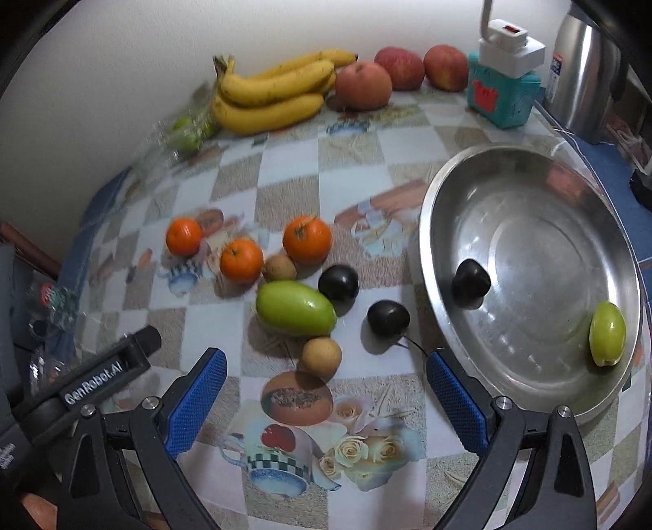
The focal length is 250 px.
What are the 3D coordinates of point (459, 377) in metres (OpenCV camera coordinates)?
(0.052, 0.037, 0.081)

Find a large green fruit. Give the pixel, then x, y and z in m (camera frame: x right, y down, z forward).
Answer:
(296, 308), at (-0.018, 0.017, 0.153)

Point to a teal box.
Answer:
(503, 96)

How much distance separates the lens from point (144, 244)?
0.271m

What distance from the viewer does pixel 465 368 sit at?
0.114 meters

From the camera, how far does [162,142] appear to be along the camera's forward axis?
0.280 m

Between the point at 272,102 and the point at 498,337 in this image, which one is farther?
the point at 272,102

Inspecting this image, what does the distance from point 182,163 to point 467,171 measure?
0.400 m

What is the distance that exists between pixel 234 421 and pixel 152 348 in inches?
3.24

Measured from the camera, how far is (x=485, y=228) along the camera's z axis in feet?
0.564

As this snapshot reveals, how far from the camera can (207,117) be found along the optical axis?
28.7 cm

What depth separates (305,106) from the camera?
0.260 metres

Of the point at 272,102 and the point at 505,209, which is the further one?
the point at 272,102

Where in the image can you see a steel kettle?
(587, 69)

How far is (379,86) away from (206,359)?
0.316 m

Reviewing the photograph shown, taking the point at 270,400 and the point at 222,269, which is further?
the point at 222,269

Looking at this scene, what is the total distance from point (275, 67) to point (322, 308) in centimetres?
34.6

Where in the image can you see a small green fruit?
[607,339]

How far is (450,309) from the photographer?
14.0 centimetres

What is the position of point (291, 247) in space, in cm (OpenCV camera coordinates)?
(-2.4, -2.4, 17.7)

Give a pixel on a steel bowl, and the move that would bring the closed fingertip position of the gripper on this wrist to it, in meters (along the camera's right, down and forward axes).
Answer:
[530, 204], offset (0.191, -0.108, 0.038)

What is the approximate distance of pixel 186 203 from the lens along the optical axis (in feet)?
0.900
